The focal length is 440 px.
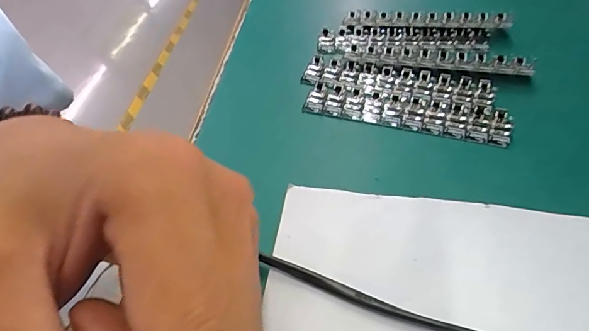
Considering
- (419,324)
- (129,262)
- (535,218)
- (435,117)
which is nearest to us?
(129,262)

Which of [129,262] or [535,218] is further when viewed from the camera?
[535,218]

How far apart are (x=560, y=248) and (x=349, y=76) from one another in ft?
0.47

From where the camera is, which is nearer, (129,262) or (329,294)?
(129,262)

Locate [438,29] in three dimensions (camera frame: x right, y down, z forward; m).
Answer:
(0.095, -0.090, 0.292)

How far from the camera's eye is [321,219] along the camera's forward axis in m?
0.21

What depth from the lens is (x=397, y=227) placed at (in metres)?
0.21

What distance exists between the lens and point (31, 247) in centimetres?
11.3

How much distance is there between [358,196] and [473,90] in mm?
103

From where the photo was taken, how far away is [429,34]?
293mm

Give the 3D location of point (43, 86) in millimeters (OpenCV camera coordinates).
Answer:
(-154, -49, 271)

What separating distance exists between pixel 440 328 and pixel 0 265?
0.14 meters

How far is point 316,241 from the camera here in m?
0.22

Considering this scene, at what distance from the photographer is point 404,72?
263mm

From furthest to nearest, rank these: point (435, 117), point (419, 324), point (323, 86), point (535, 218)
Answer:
point (323, 86), point (435, 117), point (535, 218), point (419, 324)

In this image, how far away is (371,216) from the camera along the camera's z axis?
0.21 meters

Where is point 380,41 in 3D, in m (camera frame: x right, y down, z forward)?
(0.057, -0.083, 0.293)

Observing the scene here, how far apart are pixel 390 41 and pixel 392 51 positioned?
0.01m

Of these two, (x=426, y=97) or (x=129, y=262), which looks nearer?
(x=129, y=262)

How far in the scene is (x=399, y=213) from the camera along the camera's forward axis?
0.661 ft

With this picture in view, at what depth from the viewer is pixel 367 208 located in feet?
0.67
